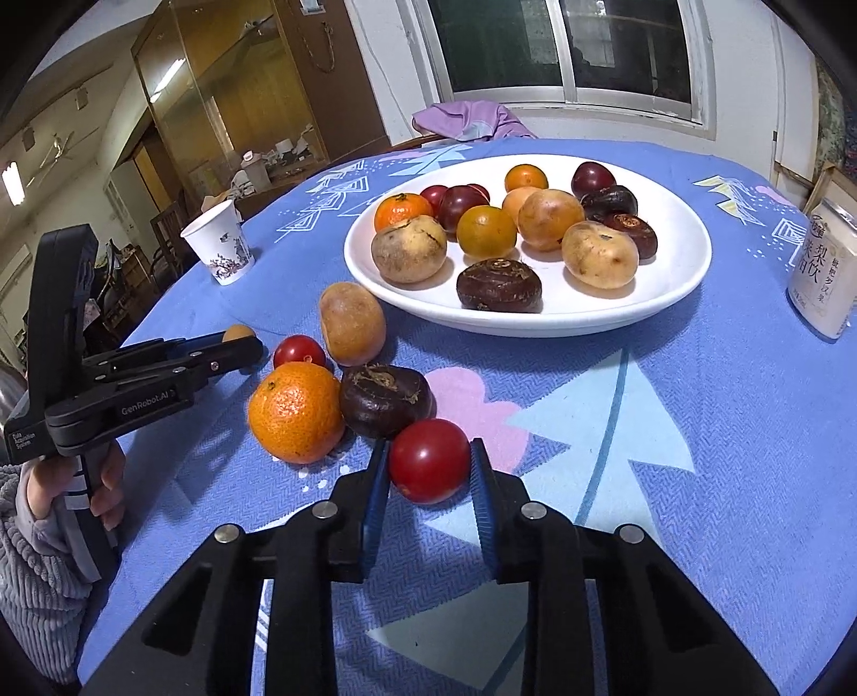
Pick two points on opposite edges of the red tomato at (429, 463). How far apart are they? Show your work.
True size ~ 3.1 cm
Endpoints: (429, 418), (429, 504)
Size in pixels = 504 - 418 = 86 px
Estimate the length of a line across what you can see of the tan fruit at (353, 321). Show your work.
True size ~ 3.3 cm
Endpoints: (321, 332), (383, 312)
Size in pixels = sqrt((383 - 321)**2 + (332 - 312)**2) = 65 px
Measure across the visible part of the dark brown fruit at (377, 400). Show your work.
True size ~ 3.8 cm
Endpoints: (342, 410), (430, 387)
Size in pixels = sqrt((430 - 342)**2 + (410 - 387)**2) = 91 px
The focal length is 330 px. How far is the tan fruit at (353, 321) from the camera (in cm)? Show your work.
Distance = focal length * true size / size in pixels = 330 * 3.3 / 65 = 16.8 cm
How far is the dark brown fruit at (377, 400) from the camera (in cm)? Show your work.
Distance = focal length * true size / size in pixels = 330 * 3.8 / 91 = 13.8 cm
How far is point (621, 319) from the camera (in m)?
0.118
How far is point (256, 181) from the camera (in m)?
1.058
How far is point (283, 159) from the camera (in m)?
1.291
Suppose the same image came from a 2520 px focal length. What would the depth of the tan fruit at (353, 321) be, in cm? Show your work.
Distance = focal length * true size / size in pixels = 2520 * 3.3 / 65 = 127.9 cm
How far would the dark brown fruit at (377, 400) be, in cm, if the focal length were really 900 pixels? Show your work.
Distance = focal length * true size / size in pixels = 900 * 3.8 / 91 = 37.6 cm
